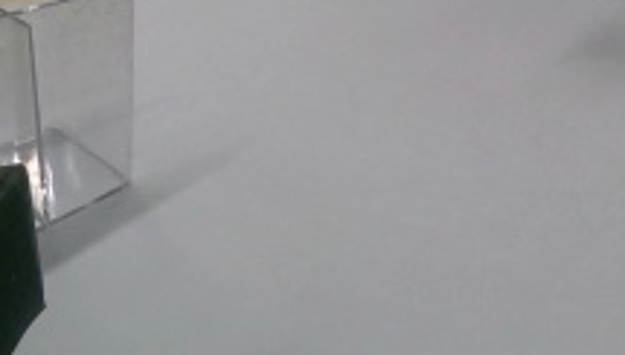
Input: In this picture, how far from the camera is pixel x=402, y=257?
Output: Approximately 254 millimetres.
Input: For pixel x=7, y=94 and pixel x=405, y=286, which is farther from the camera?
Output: Looks like pixel x=405, y=286.
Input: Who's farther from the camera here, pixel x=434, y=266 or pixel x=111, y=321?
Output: Pixel x=434, y=266, by depth.
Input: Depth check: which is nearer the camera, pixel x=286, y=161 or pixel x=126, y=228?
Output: It's pixel x=126, y=228.
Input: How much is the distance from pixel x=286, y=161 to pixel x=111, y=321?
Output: 116 millimetres
